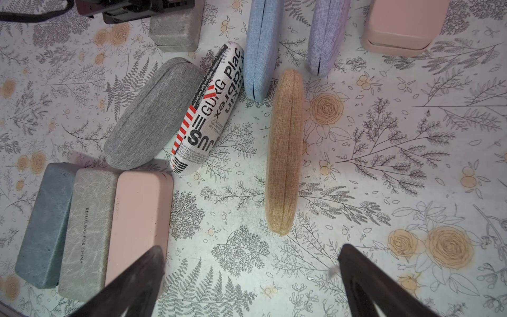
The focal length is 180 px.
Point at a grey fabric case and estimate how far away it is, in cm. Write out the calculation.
Pixel: (150, 120)
Edge pixels: (114, 167), (193, 65)
Size in the image = √((193 − 114)² + (167 − 65)²) = 129 px
True size ≈ 15.7 cm
Depth = focal length × true size / size in the image = 180 × 15.7 / 129 = 21.9 cm
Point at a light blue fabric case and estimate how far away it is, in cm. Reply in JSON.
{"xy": [266, 10], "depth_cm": 19.2}
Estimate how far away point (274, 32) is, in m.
0.195
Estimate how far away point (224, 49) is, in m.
0.201
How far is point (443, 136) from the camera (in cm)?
21.1
